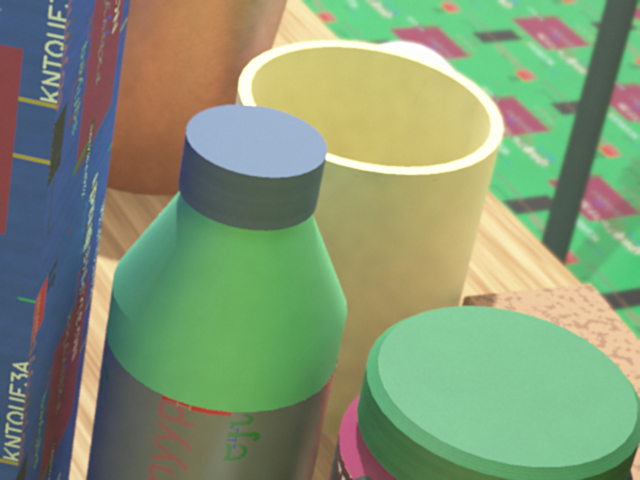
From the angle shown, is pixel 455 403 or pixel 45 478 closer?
pixel 455 403

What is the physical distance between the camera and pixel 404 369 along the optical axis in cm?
39.6

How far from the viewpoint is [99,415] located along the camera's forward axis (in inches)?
17.32

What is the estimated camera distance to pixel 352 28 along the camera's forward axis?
2.342 m

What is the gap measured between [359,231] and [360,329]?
31 mm

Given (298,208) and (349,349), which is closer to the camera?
(298,208)

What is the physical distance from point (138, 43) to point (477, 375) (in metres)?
0.232

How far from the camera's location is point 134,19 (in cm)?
59.0

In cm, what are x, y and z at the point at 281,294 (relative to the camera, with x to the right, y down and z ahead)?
(-0.8, 1.1, 41.2)

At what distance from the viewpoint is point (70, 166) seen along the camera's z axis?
394mm

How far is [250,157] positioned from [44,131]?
0.053 m

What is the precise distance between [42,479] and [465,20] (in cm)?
200.6

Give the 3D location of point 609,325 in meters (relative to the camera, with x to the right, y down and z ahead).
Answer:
(0.079, 0.023, 0.536)

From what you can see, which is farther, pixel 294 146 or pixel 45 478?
pixel 45 478

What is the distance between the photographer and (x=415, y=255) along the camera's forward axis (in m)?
0.515

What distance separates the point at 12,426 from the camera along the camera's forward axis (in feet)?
1.326

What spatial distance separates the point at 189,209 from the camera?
413 millimetres

